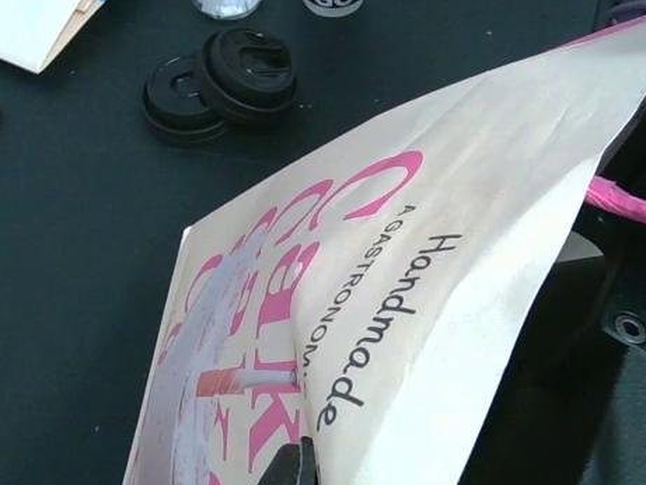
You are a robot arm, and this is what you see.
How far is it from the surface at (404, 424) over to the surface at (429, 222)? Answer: About 1.7 in apart.
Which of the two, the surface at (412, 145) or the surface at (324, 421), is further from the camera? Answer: The surface at (412, 145) is more distant.
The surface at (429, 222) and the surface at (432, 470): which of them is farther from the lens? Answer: The surface at (429, 222) is the more distant one.
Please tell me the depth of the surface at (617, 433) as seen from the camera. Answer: Approximately 3.3 in.
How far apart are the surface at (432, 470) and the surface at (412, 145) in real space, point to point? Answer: It's about 3.2 in.
